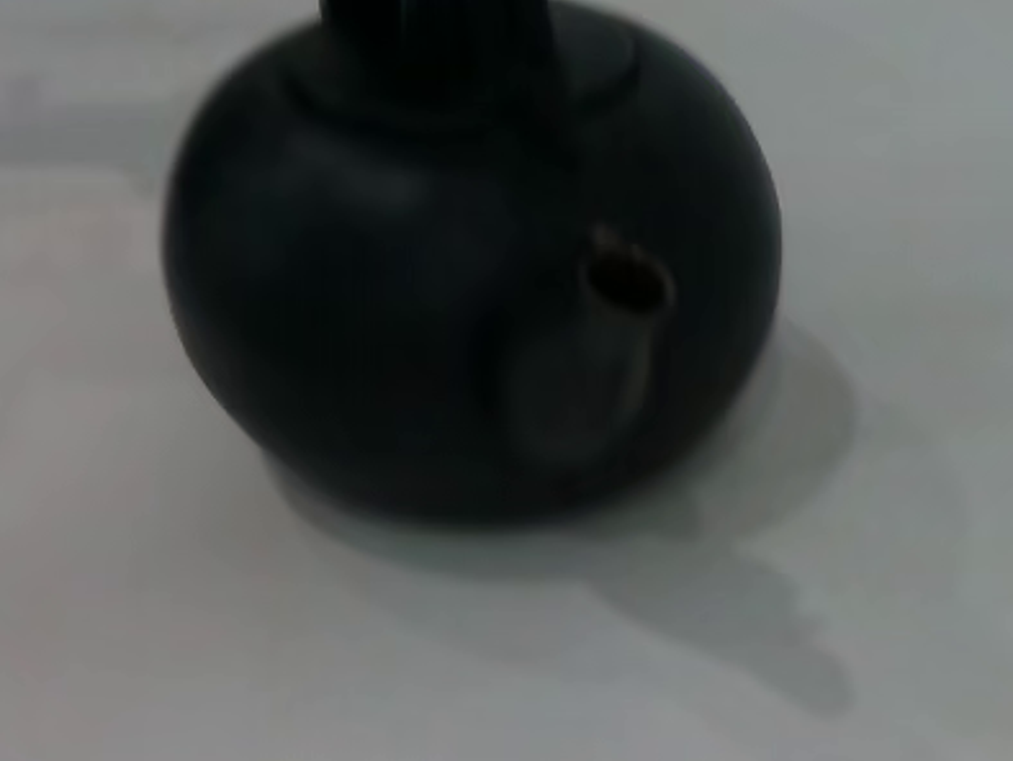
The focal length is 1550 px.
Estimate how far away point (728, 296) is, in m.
0.320
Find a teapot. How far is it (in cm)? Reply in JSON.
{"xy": [420, 302], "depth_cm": 29.1}
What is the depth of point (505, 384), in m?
0.288
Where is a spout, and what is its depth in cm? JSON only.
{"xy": [600, 340], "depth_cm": 25.2}
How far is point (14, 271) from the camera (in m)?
0.429
